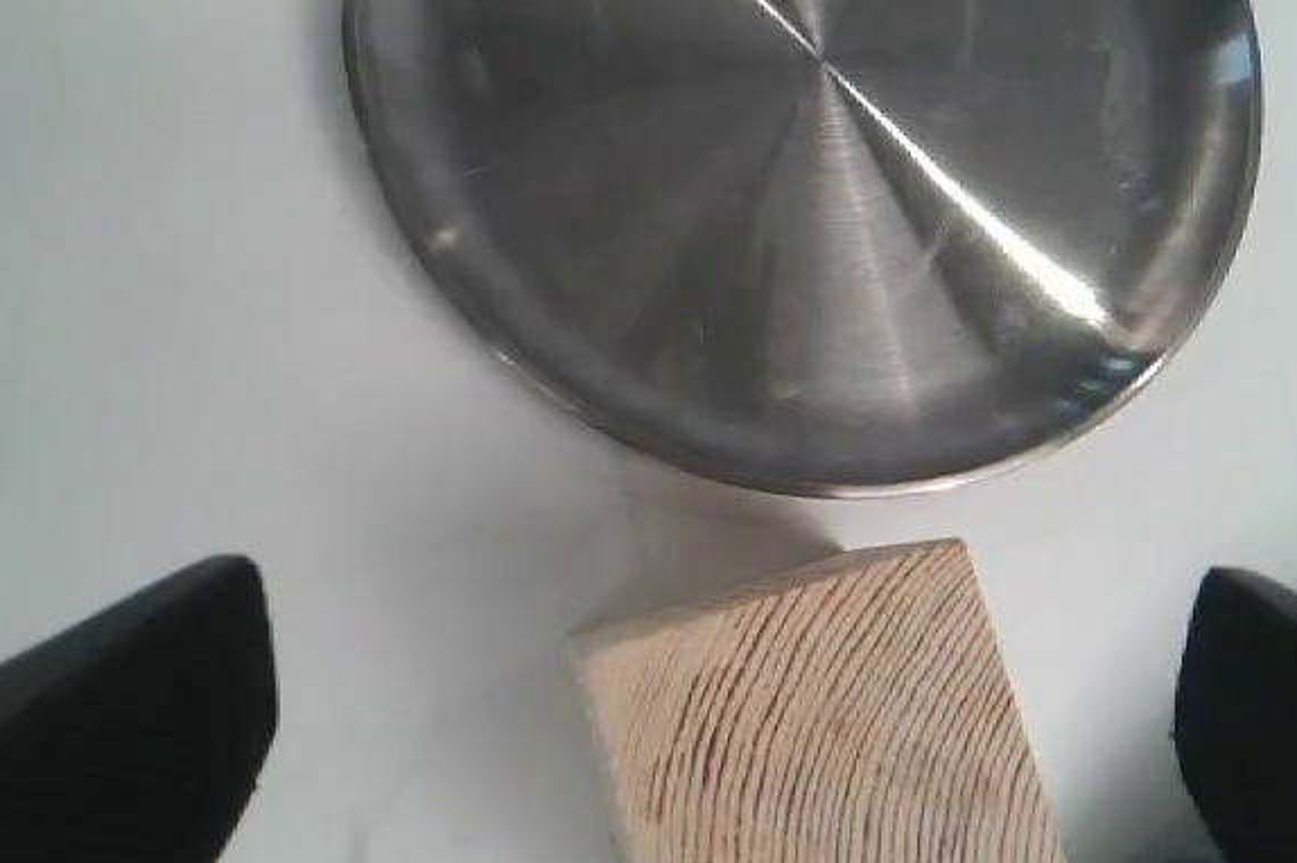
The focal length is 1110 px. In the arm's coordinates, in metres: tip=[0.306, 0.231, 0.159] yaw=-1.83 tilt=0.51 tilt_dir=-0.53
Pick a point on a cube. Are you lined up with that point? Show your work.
Cube: at (819, 760)
Going straight down, the gripper lands at: (637, 631)
Gap right in the image ≈ 0.035 m
Gap up in the image ≈ -0.023 m
Image right, in the arm's axes = (cos(yaw), sin(yaw)) = (cos(-1.83), sin(-1.83)) = (-0.256, -0.967)
Image up, in the arm's axes = (-sin(yaw), cos(yaw)) = (0.967, -0.256)
Move = gap right × image right + gap up × image up = 0.035 × (-0.256, -0.967) + (-0.023) × (0.967, -0.256) = (-0.031, -0.028) m
Target = tip + move = (0.306, 0.231) + (-0.031, -0.028) = (0.275, 0.203) m
Length of the move = √((-0.031)² + (-0.028)²) = 0.042 m
Lined up (within 0.02 m)? 0.042 ≥ 0.02, so no
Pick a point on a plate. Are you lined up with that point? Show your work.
Plate: at (807, 163)
Going straight down, the gripper lands at: (637, 631)
Gap right in the image ≈ 0.054 m
Gap up in the image ≈ 0.125 m
Image right, in the arm's axes = (cos(yaw), sin(yaw)) = (cos(-1.83), sin(-1.83)) = (-0.256, -0.967)
Image up, in the arm's axes = (-sin(yaw), cos(yaw)) = (0.967, -0.256)
Move = gap right × image right + gap up × image up = 0.054 × (-0.256, -0.967) + 0.125 × (0.967, -0.256) = (0.107, -0.084) m
Target = tip + move = (0.306, 0.231) + (0.107, -0.084) = (0.413, 0.147) m
Length of the move = √(0.107² + (-0.084)²) = 0.136 m
Lined up (within 0.02 m)? 0.136 ≥ 0.02, so no
